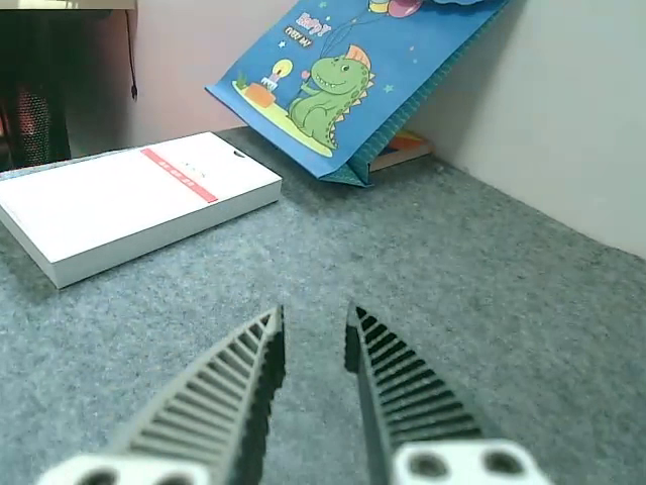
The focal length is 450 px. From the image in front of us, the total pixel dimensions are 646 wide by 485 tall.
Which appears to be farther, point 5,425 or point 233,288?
point 233,288

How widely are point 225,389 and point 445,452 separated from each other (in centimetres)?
4.5

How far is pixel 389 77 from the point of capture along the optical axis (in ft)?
1.402

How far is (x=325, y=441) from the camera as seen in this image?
22.5 centimetres

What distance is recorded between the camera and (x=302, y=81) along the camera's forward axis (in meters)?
0.469

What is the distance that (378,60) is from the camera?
43.9cm

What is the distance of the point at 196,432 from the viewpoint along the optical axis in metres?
0.085

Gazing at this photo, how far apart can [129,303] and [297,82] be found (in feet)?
0.976

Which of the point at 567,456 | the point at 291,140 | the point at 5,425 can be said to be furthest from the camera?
the point at 291,140

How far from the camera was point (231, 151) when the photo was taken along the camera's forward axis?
0.399 m

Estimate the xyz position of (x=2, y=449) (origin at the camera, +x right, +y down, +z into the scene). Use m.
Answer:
(-0.137, 0.088, 0.194)

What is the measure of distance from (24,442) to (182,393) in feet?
0.508

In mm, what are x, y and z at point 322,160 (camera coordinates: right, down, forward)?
(1, -75, 407)

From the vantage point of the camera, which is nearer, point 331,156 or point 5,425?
point 5,425

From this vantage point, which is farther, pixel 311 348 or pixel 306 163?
pixel 306 163

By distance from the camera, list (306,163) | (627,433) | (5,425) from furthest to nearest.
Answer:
(306,163)
(627,433)
(5,425)

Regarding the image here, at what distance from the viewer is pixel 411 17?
1.456ft

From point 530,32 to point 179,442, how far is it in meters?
0.477

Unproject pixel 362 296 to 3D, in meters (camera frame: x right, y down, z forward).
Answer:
(0.029, 0.037, 0.315)

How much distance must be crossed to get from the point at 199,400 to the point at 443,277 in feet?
0.932

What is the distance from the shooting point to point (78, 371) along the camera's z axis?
0.230 meters

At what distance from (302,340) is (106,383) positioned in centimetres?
10.6

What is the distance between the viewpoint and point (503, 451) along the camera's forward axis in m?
0.077
